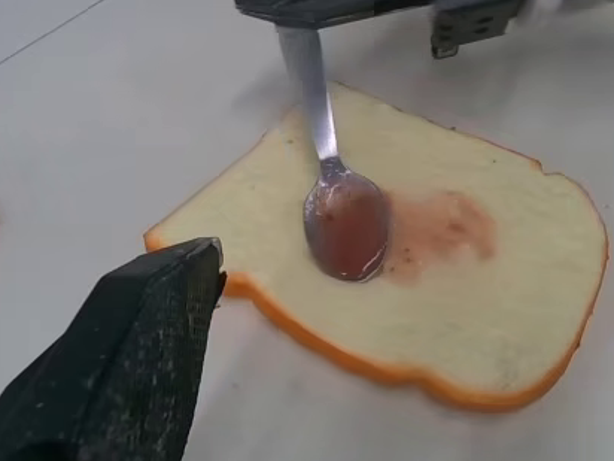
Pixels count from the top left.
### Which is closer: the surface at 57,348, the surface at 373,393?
The surface at 57,348.

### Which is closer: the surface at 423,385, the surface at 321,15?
The surface at 423,385.

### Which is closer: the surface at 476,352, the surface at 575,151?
The surface at 476,352.

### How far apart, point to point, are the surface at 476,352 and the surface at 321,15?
123 mm.

